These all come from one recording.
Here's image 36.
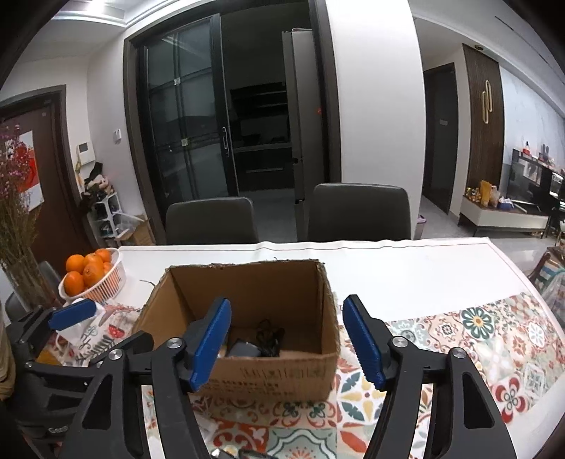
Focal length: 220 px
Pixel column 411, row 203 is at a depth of 1342 mm.
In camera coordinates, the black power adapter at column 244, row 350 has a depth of 300 mm.
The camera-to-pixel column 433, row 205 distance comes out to 2631 mm.
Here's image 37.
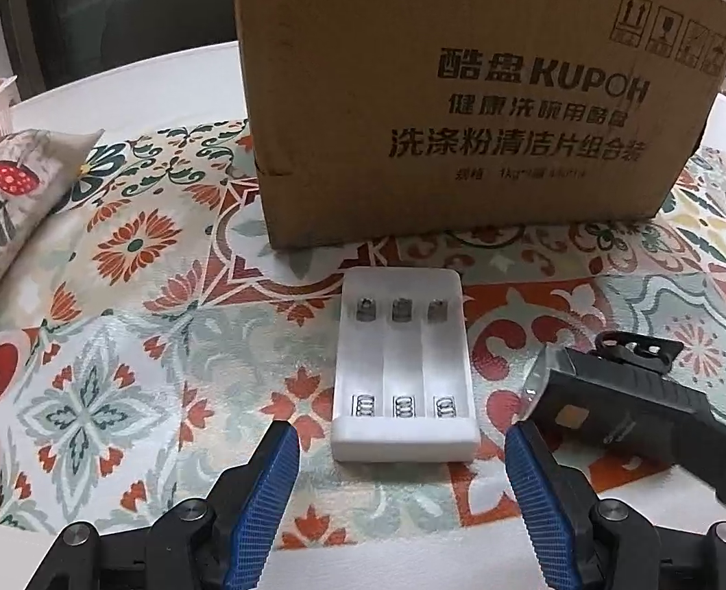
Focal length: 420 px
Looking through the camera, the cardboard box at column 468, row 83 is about 138 mm away.
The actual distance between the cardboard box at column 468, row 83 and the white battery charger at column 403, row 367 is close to 107 mm.
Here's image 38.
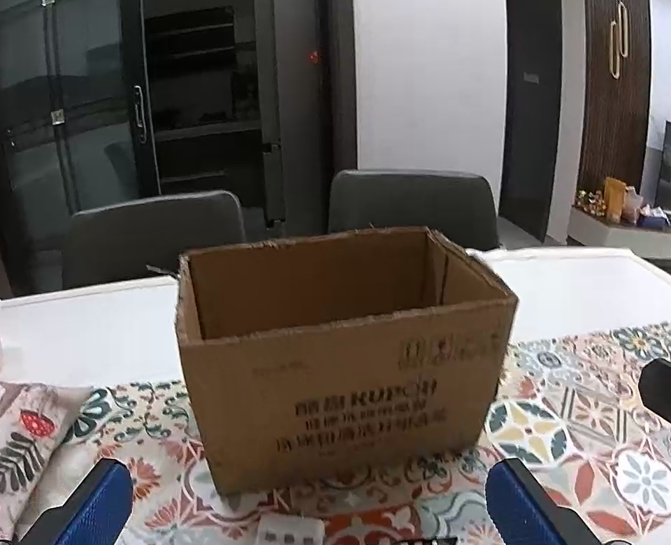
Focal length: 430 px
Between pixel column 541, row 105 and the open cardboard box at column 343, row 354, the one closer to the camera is the open cardboard box at column 343, row 354.
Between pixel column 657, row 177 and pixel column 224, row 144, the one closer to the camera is pixel column 224, row 144.
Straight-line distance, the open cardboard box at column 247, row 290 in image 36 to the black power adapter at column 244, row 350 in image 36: 95 mm.
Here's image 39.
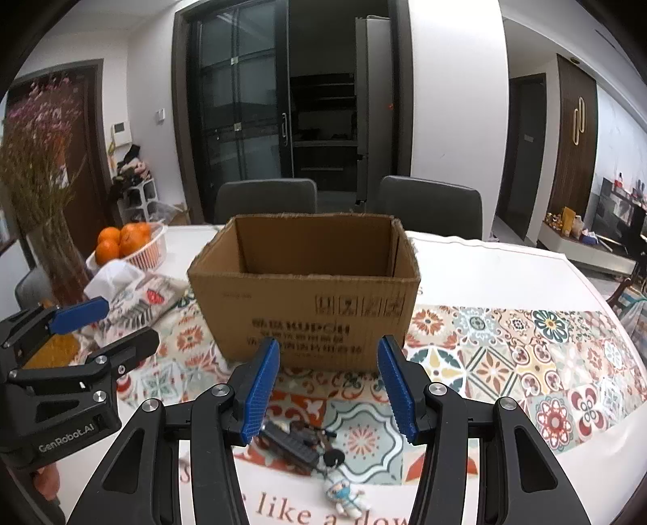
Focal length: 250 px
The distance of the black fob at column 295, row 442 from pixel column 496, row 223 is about 3469 mm.
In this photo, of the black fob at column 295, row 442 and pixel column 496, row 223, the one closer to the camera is the black fob at column 295, row 442.
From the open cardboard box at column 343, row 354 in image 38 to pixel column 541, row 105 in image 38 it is 3363 mm.
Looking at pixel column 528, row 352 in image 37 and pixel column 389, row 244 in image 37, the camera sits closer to pixel column 528, row 352 in image 37.
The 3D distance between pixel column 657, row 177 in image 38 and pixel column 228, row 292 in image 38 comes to 3413 mm.
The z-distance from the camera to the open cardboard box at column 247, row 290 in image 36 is 315 mm.
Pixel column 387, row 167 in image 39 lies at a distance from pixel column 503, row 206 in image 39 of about 2543 mm.
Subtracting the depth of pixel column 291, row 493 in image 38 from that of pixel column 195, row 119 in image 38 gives 1306 mm.
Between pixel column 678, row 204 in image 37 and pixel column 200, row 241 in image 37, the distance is 313 mm.
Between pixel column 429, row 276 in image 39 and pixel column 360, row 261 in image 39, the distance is 190 mm.
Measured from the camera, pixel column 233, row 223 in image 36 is 695 mm away.
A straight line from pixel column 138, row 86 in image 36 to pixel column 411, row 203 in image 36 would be 2285 mm long.
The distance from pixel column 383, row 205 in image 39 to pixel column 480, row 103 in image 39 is 1000 mm.
